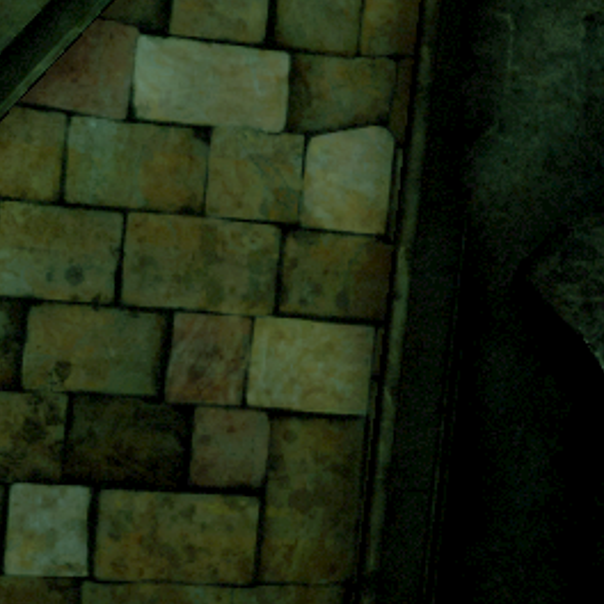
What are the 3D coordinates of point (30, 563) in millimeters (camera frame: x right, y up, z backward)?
(-1198, -1127, -3339)

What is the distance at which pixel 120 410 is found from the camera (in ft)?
10.8

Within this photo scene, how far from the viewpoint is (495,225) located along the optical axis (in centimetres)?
329

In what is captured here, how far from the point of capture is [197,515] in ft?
11.2

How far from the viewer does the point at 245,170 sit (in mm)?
3187

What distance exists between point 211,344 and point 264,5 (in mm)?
1516

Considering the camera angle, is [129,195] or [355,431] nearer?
[129,195]

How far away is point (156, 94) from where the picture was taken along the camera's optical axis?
121 inches

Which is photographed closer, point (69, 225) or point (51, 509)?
point (69, 225)

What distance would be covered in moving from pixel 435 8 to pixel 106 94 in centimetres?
149

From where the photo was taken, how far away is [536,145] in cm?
314

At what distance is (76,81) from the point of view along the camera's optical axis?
3.00 metres

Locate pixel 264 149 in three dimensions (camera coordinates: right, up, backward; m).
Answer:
(-0.17, 0.69, -3.18)

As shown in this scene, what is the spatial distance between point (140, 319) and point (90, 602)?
128cm

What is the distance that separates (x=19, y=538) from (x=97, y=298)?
43.5 inches

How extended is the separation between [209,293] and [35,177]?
903mm

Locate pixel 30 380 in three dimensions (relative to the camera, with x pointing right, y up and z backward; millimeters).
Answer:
(-1182, -327, -3199)

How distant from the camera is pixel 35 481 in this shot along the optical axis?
3.28 m

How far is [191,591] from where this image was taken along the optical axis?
3.48 metres

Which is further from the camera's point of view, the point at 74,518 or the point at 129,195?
the point at 74,518

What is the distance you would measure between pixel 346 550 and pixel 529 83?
2.26m
